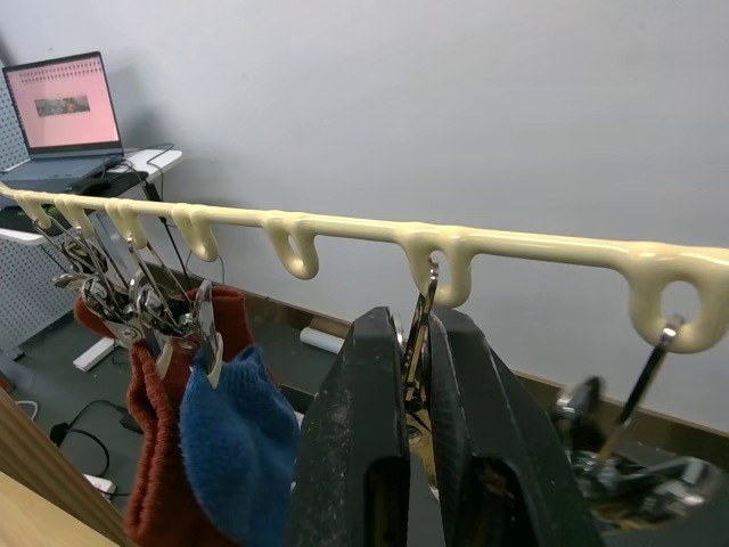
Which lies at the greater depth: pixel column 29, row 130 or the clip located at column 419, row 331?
pixel column 29, row 130

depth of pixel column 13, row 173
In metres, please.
1.073

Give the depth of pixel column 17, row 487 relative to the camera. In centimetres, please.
34.4

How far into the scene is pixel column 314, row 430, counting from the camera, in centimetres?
6.7

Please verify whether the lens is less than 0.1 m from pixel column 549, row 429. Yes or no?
yes

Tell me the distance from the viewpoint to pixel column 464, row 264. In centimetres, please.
10.0

